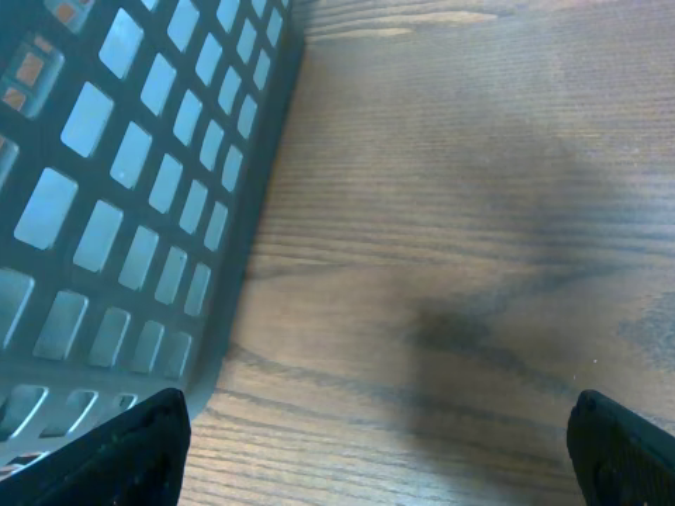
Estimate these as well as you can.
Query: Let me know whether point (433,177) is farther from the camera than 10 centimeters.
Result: Yes.
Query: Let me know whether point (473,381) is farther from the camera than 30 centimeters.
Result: No.
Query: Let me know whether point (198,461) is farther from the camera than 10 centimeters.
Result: Yes.
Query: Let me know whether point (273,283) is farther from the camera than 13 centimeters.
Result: Yes.
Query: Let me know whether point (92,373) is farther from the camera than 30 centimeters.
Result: No.
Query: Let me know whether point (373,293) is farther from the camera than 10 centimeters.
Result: Yes.
